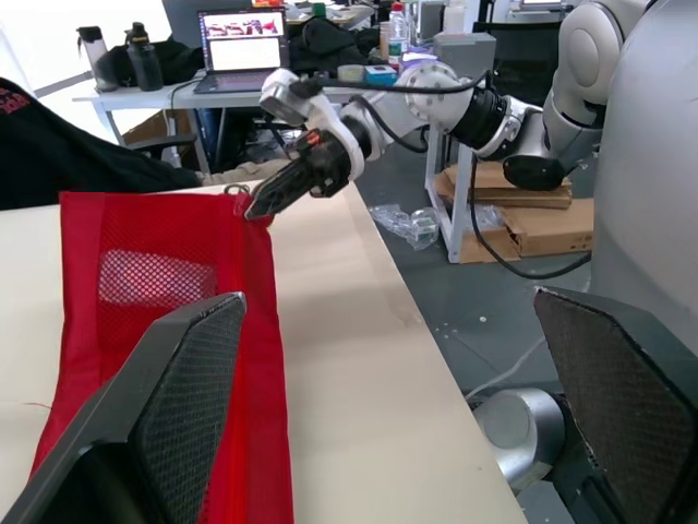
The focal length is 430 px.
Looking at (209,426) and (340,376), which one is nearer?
(209,426)

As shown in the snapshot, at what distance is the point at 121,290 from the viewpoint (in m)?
0.33

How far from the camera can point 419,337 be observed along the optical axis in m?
0.40

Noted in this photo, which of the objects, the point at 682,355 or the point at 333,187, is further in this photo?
the point at 333,187

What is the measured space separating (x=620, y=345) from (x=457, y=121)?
388mm

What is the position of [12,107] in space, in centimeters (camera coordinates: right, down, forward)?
(-64.6, -29.8, 80.4)

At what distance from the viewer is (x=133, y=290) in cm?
33.4

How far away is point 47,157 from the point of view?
2.692 ft

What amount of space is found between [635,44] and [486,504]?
313 millimetres

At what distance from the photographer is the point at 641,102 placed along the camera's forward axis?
255mm

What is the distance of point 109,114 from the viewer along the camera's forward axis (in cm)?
135.0

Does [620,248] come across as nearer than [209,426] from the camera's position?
No

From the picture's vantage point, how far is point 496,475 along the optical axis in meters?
0.30

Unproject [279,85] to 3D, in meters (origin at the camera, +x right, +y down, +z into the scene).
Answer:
(-0.064, -0.158, 0.379)

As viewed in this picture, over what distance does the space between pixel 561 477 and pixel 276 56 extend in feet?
4.70

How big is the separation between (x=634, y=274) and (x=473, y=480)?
0.578 feet

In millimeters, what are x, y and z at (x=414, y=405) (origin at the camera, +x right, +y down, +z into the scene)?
(52, 115, 345)

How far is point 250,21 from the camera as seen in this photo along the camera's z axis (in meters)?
1.38

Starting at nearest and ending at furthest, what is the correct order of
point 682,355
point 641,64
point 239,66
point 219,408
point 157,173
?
point 682,355 < point 219,408 < point 641,64 < point 157,173 < point 239,66

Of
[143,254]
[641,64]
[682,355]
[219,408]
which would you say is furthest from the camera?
[143,254]

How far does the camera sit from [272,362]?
0.35m

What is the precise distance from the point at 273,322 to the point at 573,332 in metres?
0.30

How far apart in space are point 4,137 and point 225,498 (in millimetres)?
846
